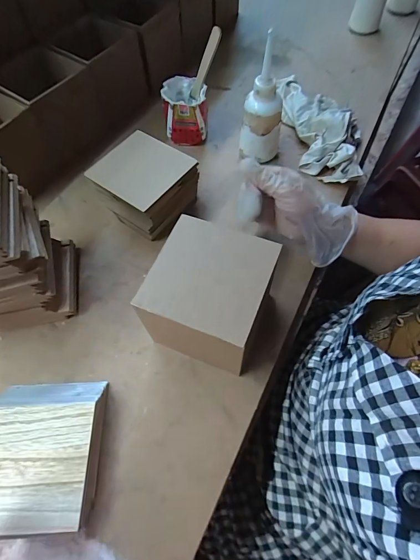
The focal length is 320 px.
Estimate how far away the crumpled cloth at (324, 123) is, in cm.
52.6
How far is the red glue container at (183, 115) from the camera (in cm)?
53.2
